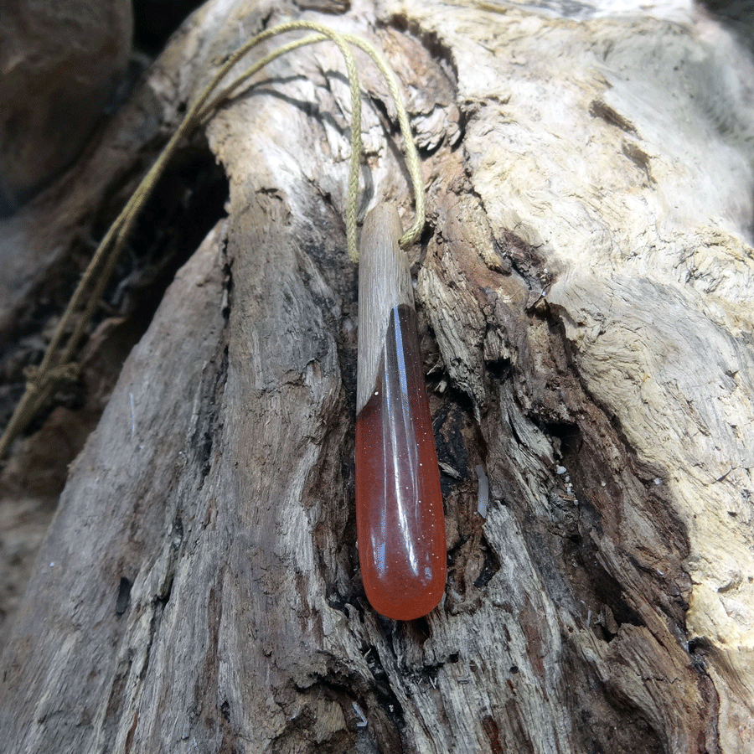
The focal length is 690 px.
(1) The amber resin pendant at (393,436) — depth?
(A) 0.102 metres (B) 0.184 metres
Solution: (A) 0.102 metres
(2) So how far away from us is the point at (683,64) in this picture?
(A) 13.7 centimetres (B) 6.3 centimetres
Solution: (A) 13.7 centimetres
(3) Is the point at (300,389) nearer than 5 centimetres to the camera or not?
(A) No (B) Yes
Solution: (A) No
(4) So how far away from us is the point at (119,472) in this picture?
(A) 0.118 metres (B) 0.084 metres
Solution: (A) 0.118 metres
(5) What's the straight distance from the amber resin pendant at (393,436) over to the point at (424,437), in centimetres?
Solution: 0.5 centimetres
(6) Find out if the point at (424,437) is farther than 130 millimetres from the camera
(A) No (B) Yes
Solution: (A) No
